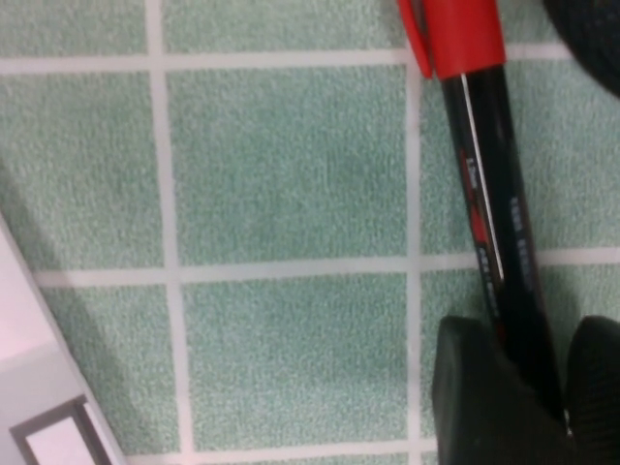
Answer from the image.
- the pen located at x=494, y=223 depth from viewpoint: 110 mm
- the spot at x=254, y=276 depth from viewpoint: 117 mm
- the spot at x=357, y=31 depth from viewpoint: 111 mm
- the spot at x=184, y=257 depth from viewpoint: 116 mm
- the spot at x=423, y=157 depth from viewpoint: 115 mm
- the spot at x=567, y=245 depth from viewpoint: 119 mm
